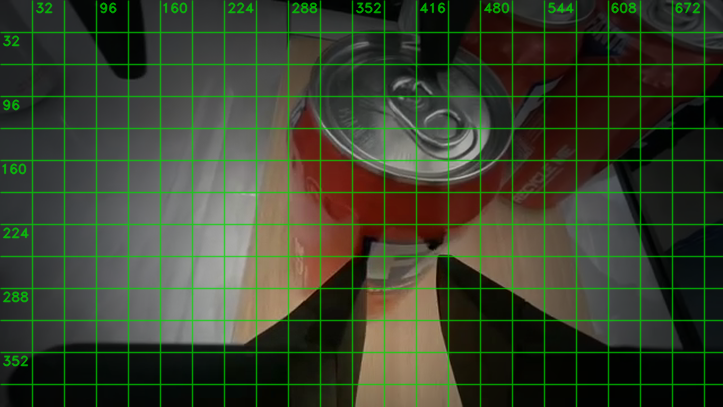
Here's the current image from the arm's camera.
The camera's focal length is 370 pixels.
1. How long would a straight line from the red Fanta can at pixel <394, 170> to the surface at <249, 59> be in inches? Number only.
11.7
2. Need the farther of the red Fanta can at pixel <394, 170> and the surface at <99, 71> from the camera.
surface at <99, 71>
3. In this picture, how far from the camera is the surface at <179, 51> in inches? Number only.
12.6
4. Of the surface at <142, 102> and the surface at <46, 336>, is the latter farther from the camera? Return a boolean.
false
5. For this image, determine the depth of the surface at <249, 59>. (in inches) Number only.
13.0
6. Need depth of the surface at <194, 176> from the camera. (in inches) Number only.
10.4
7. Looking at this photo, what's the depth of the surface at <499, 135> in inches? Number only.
3.8
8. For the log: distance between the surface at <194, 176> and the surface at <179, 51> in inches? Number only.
5.3
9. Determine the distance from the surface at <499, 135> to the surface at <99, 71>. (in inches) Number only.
13.1
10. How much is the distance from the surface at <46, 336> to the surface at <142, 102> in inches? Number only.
7.0
